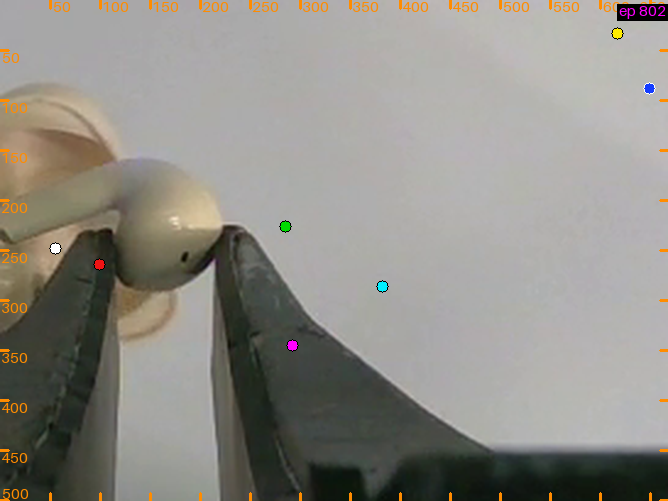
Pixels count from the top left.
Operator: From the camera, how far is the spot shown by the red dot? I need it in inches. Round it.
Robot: 5
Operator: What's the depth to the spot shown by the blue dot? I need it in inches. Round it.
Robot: 23
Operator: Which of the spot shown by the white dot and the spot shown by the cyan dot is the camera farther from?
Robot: spot shown by the cyan dot
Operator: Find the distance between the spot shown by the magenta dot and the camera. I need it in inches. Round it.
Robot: 4
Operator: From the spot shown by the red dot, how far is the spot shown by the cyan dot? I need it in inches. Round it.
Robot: 18
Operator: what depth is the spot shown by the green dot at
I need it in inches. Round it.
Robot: 23
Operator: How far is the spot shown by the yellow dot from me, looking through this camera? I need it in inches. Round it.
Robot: 23
